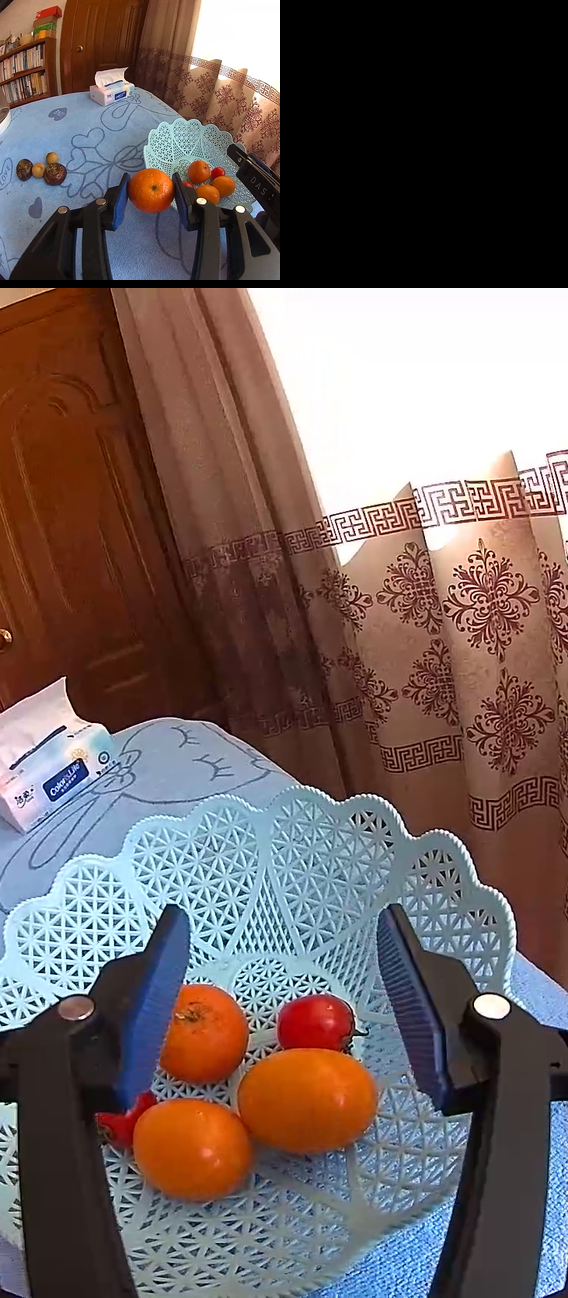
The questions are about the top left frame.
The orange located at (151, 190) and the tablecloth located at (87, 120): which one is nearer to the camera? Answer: Closer: the orange
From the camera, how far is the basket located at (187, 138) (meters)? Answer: It's about 0.268 meters away.
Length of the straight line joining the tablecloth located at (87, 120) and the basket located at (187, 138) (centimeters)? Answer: 24.1 centimeters
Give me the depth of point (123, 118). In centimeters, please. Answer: I'd say 33.6 centimeters.
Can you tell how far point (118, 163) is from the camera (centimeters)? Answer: Maybe 22.8 centimeters.
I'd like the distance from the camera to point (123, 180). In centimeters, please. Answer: That's 10.3 centimeters.
